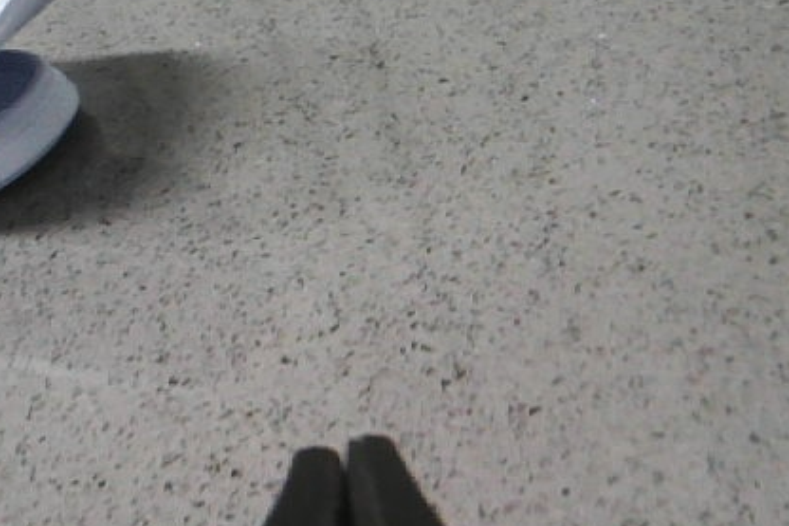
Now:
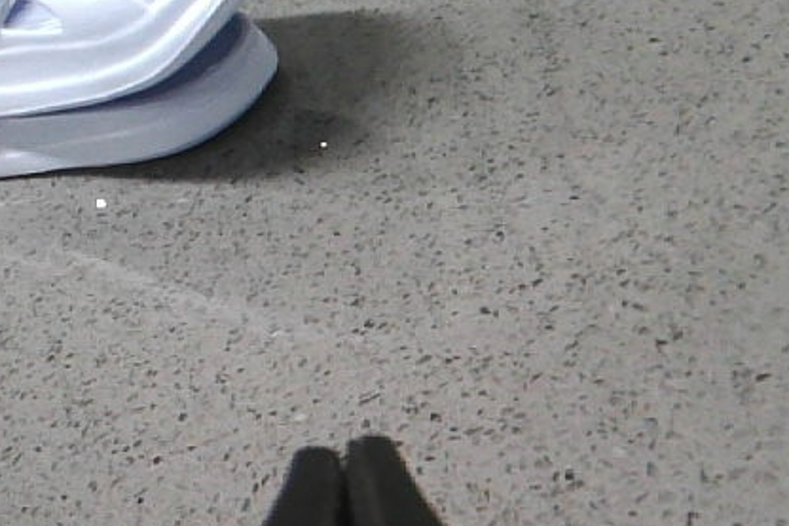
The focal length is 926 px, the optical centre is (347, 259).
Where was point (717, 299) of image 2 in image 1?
[496, 336]
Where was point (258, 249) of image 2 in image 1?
[63, 308]
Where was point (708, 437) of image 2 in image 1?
[486, 473]
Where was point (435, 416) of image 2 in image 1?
[235, 473]
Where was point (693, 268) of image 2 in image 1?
[474, 307]
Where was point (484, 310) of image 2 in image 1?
[284, 359]
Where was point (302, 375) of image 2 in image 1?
[105, 439]
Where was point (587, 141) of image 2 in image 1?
[381, 183]
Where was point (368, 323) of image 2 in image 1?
[172, 380]
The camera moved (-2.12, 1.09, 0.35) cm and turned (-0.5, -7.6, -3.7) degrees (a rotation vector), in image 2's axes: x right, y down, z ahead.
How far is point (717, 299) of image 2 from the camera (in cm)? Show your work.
Same point in image 1: (496, 336)
Lens distortion: small
Without the rotation = (496, 336) rotated by (0.5, 7.6, 3.7) degrees = (620, 344)
Parallax in x = 620 - 717 = -97 px
Pixels from centre = 620 - 347 = 273 px
Depth = (focal length × move right - pixels from centre × move ahead) / parallax = (926 × (-2.12) - 273 × 0.35) / (-97) = (-1963.12 - 95.55) / (-97) = -2058.67 / (-97) = 21.2 cm
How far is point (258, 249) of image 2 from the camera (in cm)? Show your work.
Same point in image 1: (63, 308)
Lens distortion: small
Without the rotation = (63, 308) rotated by (0.5, 7.6, 3.7) degrees = (191, 285)
Parallax in x = 191 - 258 = -67 px
Pixels from centre = 191 - 347 = -156 px
Depth = (focal length × move right - pixels from centre × move ahead) / parallax = (926 × (-2.12) - (-156) × 0.35) / (-67) = (-1963.12 - (-54.6)) / (-67) = -1908.52 / (-67) = 28.5 cm
